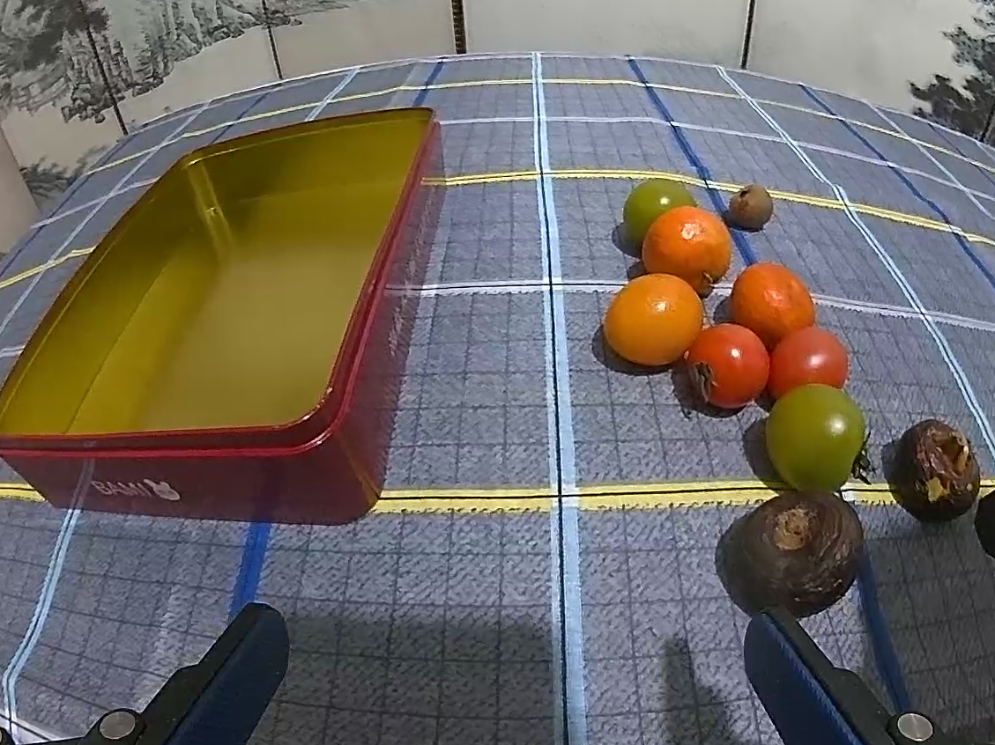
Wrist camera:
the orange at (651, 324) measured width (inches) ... 1.3
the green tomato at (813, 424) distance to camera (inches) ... 5.9
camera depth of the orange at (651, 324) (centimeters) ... 18.6
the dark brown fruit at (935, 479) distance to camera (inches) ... 6.0
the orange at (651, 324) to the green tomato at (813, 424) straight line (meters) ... 0.067
